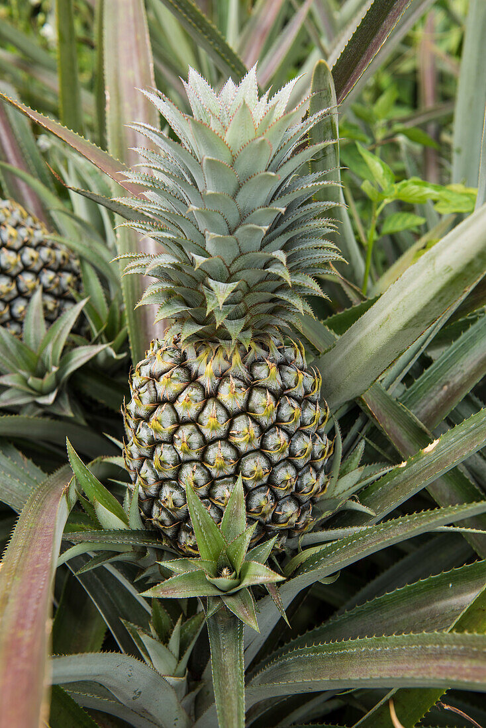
[request] Grasp planning: width of the pineapple crown at 232,213?
[reply] 0.118 meters.
[request] Estimate the true distance between the spiky pineapple leaf at 95,487 and the pineapple at 229,312.
[reply] 0.133 meters.
[request] Estimate the actual length of the pineapple at 229,312.
[reply] 0.274 meters.
